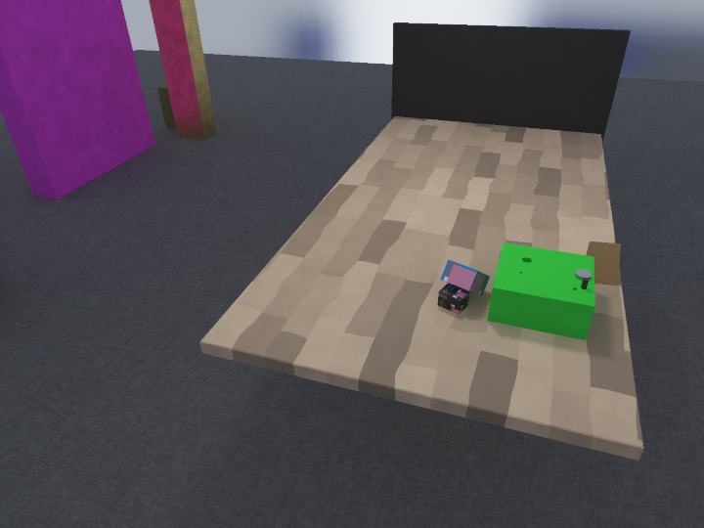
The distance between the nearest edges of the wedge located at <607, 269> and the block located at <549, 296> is 21 mm.
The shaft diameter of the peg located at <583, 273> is 27 mm.
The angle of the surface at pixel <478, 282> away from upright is 1°.
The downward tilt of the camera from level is 34°.
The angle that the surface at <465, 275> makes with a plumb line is 38°.
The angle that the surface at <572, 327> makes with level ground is 90°.
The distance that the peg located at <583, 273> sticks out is 7 mm.
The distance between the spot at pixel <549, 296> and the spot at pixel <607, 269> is 238 mm.
